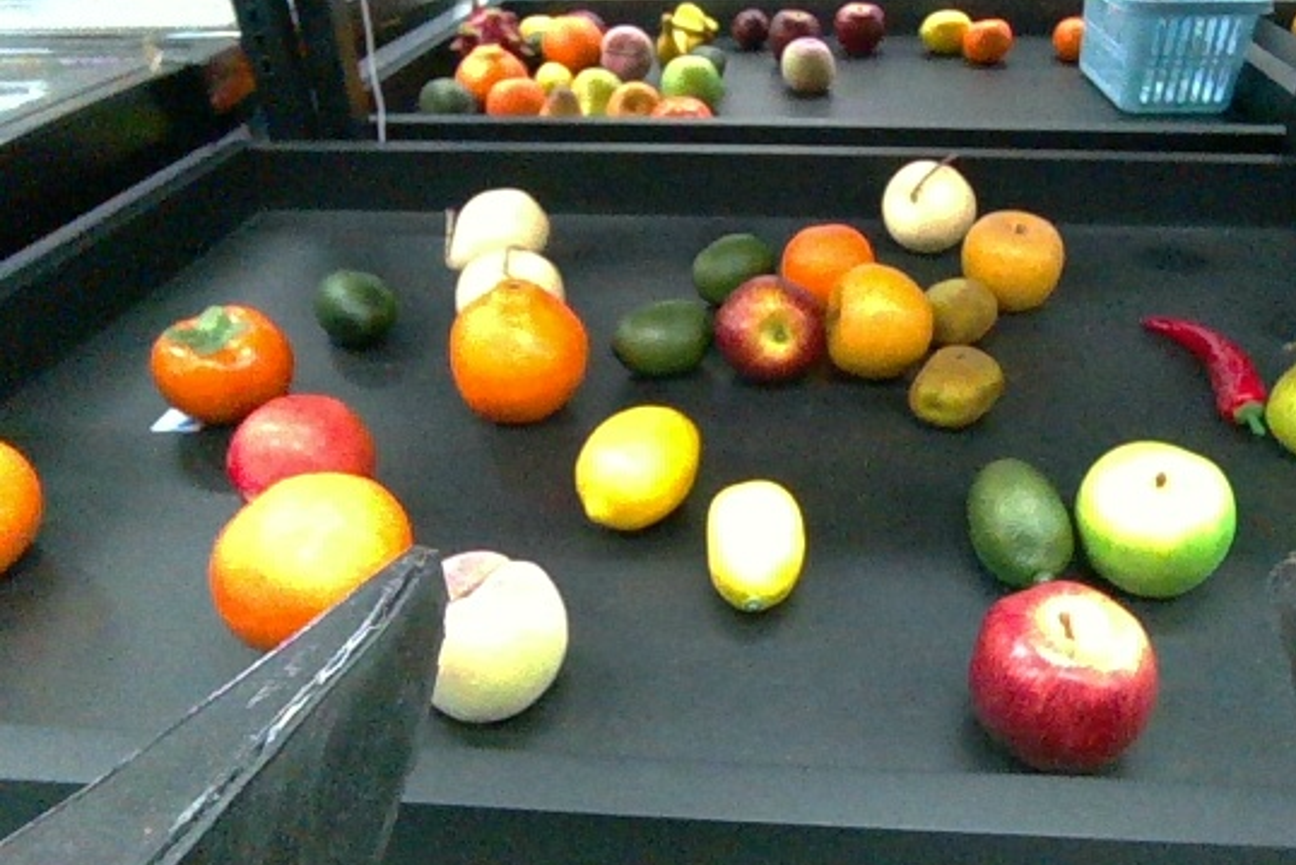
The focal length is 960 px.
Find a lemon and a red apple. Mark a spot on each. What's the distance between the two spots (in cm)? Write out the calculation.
Lemon: pixel (639, 468), depth ≈ 57.9 cm
Red apple: pixel (1061, 675), depth ≈ 41.5 cm
Offset in the image plane ≈ 21.8 cm
Depth offset = 57.9 - 41.5 = 16.4 cm
Distance = sqrt(offset in the image plane^2 + depth offset^2) = sqrt(21.8^2 + 16.4^2) = 27.3 cm
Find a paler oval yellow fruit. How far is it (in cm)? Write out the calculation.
Location: (752, 543)
Edges: (756, 480), (756, 613)
Span in the image = 613 - 480 = 133 px
Physical span ≈ 7.8 cm
Distance = focal length * physical span / span in the image = 960 * 7.8 / 133 = 56.3 cm
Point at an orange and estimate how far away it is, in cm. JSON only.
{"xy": [519, 352], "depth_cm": 67.0}
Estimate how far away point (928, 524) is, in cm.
60.5
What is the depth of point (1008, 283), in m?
0.83
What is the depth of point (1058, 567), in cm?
53.5
